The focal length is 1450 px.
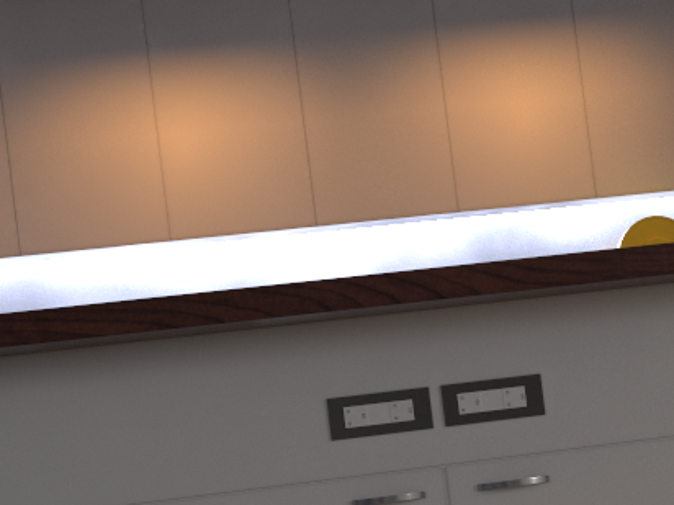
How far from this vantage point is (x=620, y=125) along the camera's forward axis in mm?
5100

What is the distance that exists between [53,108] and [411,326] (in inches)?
120

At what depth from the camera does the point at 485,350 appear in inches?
92.0

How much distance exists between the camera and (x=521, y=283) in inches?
87.9

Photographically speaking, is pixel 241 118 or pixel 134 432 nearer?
pixel 134 432

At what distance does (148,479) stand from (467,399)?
51 cm

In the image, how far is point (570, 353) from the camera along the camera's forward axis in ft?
7.65

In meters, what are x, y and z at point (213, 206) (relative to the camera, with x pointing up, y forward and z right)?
(0.15, 5.10, -0.41)

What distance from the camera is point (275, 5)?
520cm

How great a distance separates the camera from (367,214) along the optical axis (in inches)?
200

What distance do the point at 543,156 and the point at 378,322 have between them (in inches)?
112

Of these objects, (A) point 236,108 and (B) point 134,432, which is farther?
(A) point 236,108

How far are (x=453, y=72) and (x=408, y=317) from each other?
2.90 metres

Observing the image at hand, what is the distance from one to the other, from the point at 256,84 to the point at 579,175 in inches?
45.1

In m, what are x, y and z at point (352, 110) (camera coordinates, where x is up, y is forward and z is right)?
(0.48, 5.14, 0.06)

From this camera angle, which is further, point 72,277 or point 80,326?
point 72,277

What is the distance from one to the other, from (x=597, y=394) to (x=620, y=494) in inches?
6.6

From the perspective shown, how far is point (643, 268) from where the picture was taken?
7.31 ft

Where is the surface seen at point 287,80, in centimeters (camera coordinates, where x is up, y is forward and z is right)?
(58, 516, -16)

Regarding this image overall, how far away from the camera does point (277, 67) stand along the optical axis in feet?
16.9

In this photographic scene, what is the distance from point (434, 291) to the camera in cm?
223
